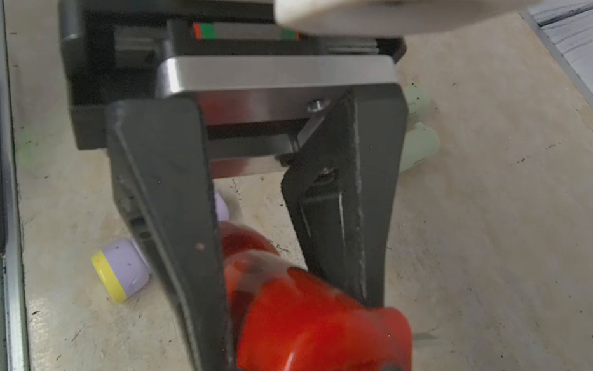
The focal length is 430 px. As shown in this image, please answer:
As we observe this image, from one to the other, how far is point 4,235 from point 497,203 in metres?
0.50

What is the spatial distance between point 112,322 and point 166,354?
0.179 ft

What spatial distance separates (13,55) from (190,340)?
51.3 cm

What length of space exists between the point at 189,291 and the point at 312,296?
0.03 metres

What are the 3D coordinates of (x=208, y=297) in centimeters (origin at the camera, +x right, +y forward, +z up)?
(-2.1, 10.8, -2.5)

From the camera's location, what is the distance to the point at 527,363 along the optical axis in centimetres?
41.3

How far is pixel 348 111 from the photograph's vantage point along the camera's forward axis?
0.13 m

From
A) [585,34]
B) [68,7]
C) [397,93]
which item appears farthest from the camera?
[585,34]

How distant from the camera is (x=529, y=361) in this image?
1.356 ft

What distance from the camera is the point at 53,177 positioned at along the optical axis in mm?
442

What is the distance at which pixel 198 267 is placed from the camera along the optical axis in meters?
0.11

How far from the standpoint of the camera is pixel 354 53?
12.9cm

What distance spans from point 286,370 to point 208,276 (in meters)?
0.03

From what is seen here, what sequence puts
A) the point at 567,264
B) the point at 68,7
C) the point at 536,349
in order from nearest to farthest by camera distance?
the point at 68,7 < the point at 536,349 < the point at 567,264

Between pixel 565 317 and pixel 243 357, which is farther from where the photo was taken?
pixel 565 317

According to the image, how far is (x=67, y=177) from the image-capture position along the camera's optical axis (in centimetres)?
44.3

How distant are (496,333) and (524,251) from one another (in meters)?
0.09

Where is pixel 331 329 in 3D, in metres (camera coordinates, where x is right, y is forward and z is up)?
(0.008, 0.098, -0.029)

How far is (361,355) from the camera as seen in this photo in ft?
0.33

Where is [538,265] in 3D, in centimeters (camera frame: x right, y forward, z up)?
(26.0, 45.4, -7.8)

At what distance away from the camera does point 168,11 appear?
0.11 meters

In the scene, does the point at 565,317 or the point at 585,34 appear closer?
the point at 565,317
